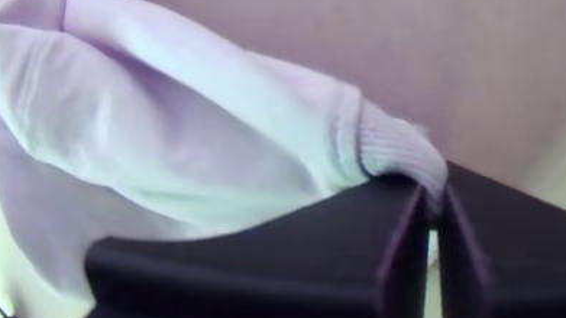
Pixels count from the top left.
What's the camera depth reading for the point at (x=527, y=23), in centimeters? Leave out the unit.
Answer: 12.7
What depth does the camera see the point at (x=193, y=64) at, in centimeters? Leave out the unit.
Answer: 13.6
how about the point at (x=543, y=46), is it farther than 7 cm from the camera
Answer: yes
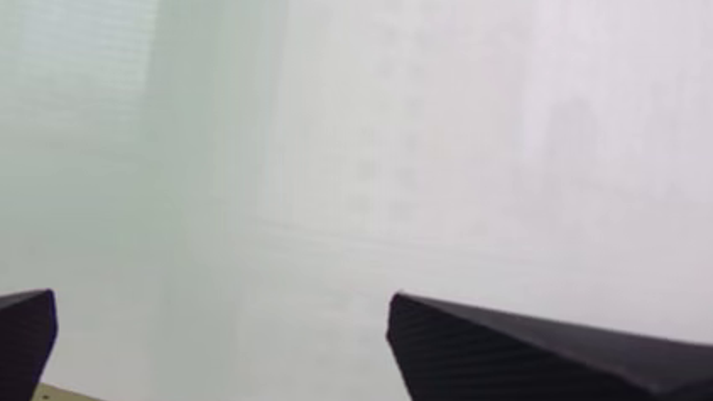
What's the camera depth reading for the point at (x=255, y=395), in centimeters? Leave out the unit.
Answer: 56.0
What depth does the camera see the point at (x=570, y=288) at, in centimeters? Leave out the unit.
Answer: 59.3
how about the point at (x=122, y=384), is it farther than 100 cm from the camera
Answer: no
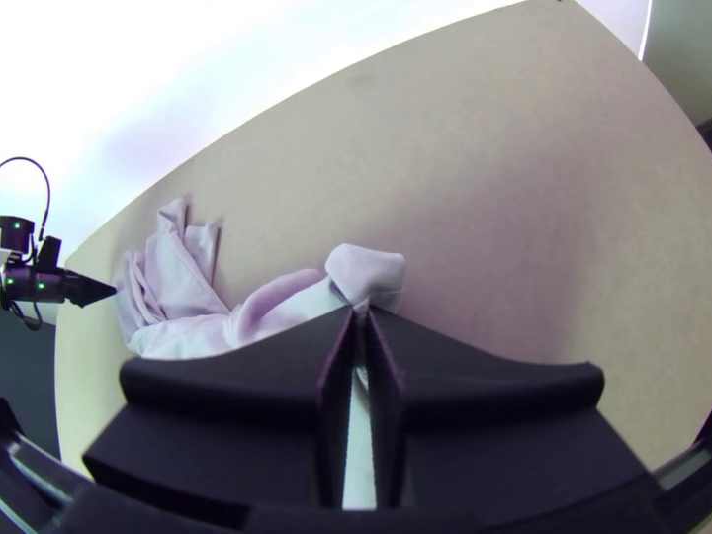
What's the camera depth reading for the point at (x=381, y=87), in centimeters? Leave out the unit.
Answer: 34.5
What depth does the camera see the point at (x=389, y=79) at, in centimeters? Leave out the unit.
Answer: 34.3
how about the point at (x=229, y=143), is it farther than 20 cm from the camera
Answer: yes
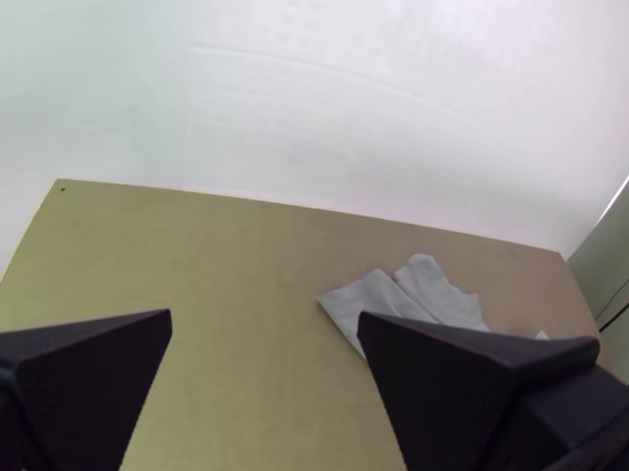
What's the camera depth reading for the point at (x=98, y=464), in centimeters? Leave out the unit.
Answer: 4.7
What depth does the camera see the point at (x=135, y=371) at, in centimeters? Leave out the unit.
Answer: 7.1
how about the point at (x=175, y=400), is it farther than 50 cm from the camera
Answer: no
